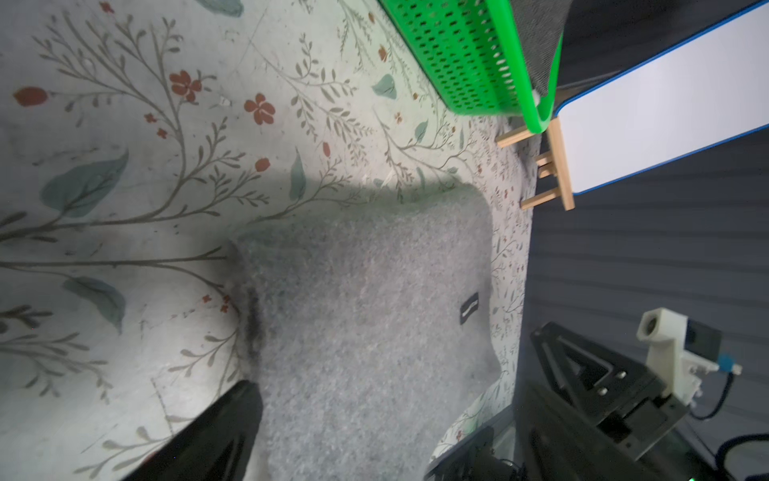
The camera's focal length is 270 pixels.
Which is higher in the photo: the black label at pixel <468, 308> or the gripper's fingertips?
the black label at pixel <468, 308>
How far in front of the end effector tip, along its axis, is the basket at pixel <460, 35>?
19.4 centimeters
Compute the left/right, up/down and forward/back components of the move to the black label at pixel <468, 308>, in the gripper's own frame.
right: 9.2 centimeters; down: 10.6 centimeters; forward: 16.7 centimeters
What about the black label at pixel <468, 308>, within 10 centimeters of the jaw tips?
no
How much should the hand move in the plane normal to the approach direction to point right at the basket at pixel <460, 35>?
right: 6.0 centimeters; up: 12.6 centimeters
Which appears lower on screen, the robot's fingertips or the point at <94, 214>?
the robot's fingertips
